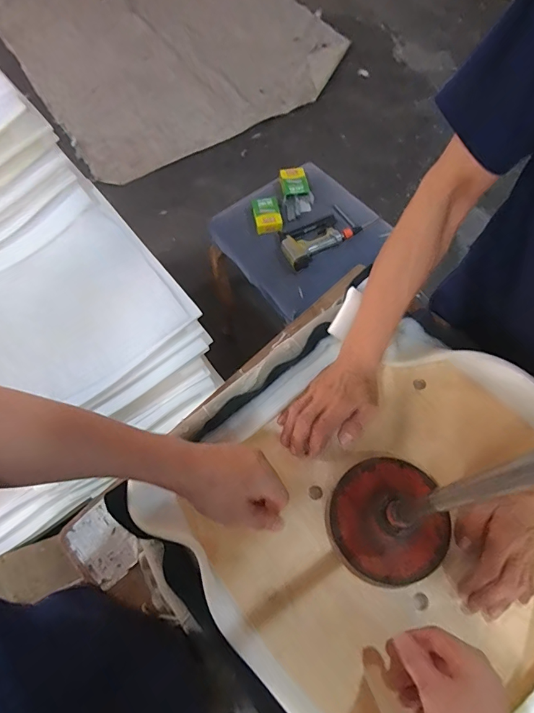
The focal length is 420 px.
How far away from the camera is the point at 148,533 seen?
0.47 m

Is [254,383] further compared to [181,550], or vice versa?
[254,383]

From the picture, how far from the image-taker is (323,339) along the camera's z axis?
0.63 metres

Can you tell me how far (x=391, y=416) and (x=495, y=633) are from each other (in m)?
0.27

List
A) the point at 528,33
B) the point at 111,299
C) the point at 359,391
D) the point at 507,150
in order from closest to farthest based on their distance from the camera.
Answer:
the point at 528,33
the point at 507,150
the point at 359,391
the point at 111,299

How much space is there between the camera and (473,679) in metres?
0.39

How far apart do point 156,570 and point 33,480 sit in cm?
19.2

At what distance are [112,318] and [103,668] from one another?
2.797 feet

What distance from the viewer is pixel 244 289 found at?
6.341 feet

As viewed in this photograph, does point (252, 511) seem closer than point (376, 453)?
Yes

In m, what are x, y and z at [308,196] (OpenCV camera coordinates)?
(0.130, -0.497, 1.295)

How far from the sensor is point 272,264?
1.23 meters

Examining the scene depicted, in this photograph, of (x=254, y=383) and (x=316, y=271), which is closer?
(x=254, y=383)

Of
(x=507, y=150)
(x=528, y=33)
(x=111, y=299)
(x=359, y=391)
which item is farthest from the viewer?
(x=111, y=299)

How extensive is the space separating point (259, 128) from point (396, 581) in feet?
8.72

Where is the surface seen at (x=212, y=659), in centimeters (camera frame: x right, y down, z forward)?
(-5.8, 32.1, 44.1)

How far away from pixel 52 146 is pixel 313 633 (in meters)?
1.19

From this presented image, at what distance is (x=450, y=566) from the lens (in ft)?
1.64

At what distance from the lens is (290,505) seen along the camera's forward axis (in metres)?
0.53

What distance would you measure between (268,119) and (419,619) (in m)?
2.76

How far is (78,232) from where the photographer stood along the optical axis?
46.39 inches

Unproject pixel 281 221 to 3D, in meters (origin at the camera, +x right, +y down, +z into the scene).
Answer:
(0.043, -0.399, 1.225)

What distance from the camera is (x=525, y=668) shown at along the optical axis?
0.47m
